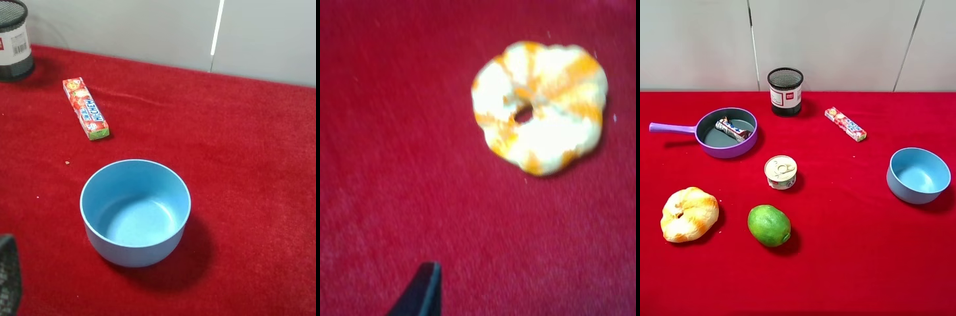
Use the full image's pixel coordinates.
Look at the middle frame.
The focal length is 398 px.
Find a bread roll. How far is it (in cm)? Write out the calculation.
Position in the image: (540, 106)
Opposite edges: (472, 104), (603, 114)
Span in pixels = √((603 - 472)² + (114 - 104)²) = 131 px
Real span ≈ 10.4 cm
Depth = focal length × real span / span in pixels = 398 × 10.4 / 131 = 31.6 cm
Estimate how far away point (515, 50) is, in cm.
32.4
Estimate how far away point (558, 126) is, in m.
0.31
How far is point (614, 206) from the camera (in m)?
0.33
